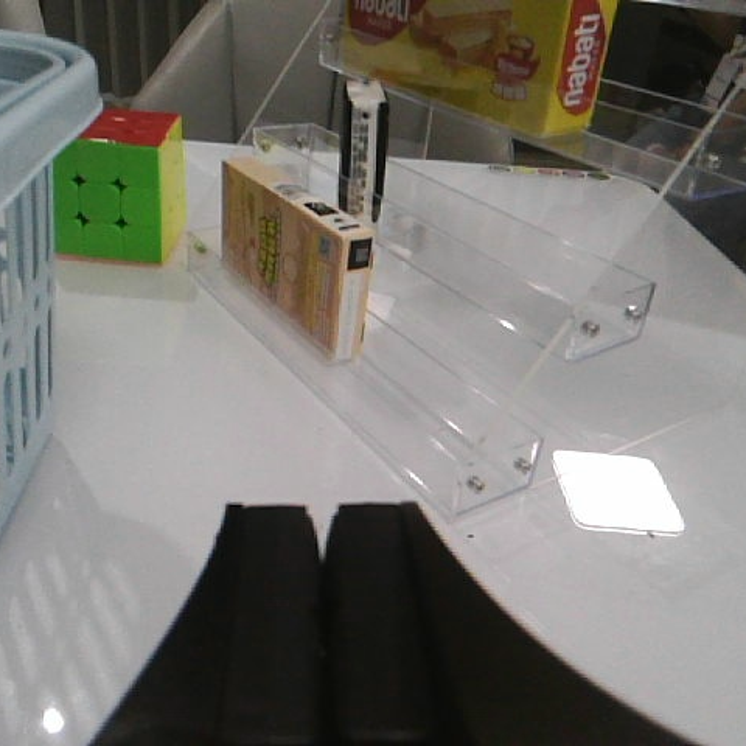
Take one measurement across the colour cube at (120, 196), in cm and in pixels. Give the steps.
Physical size ≈ 11.7 cm
Opposite edges: (120, 109), (120, 260)
Size in the image = 260 - 109 = 151 px
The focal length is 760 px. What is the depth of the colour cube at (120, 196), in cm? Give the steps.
Depth = focal length * physical size / size in the image = 760 * 11.7 / 151 = 58.9 cm
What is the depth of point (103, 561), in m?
0.330
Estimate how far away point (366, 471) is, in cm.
39.4
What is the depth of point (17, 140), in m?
0.231
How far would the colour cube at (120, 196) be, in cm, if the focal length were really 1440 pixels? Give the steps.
Depth = focal length * physical size / size in the image = 1440 * 11.7 / 151 = 111.6 cm
